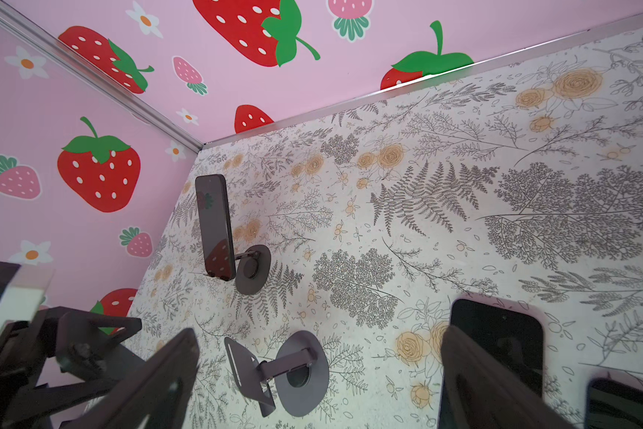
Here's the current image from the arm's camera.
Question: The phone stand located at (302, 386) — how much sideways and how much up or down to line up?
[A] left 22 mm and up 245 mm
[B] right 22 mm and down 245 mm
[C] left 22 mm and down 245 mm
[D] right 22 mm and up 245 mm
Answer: C

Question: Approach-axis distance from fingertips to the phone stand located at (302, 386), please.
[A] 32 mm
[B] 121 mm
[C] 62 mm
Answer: B

